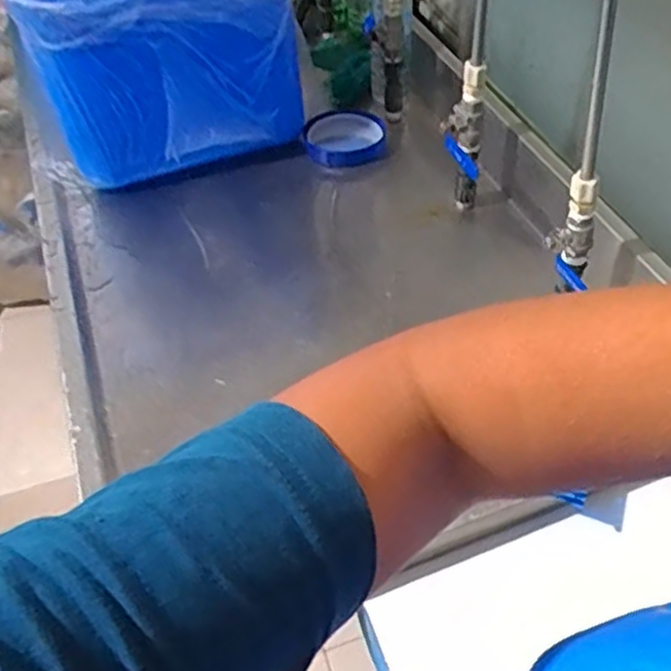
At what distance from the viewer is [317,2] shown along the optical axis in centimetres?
137.6

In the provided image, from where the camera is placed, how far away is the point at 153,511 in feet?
0.728

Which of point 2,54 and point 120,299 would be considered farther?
point 2,54

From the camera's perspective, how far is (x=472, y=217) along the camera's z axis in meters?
1.002

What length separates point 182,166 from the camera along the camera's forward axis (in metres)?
1.078

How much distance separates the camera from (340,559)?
22.8 cm

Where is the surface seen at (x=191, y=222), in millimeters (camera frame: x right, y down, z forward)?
(-187, -150, 1000)

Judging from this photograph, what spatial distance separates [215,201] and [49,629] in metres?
0.894

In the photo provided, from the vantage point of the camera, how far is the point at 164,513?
0.221 m

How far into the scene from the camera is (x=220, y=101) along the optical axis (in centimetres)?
104.2

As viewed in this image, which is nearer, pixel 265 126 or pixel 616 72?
pixel 616 72

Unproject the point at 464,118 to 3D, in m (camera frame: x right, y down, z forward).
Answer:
(0.164, -0.272, 0.900)

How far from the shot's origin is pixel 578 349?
242mm

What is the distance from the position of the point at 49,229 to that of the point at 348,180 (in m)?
0.411

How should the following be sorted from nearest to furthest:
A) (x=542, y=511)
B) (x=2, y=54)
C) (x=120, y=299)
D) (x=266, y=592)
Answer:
(x=266, y=592) → (x=542, y=511) → (x=120, y=299) → (x=2, y=54)

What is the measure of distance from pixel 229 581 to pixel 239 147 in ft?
3.133

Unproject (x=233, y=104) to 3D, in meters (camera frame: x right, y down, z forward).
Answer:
(-0.138, -0.323, 1.044)

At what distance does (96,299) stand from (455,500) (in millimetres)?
740

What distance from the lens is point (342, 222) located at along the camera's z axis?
3.428 ft

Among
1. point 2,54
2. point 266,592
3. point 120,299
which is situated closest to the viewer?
point 266,592

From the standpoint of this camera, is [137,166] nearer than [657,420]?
No

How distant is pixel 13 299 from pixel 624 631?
223.7cm
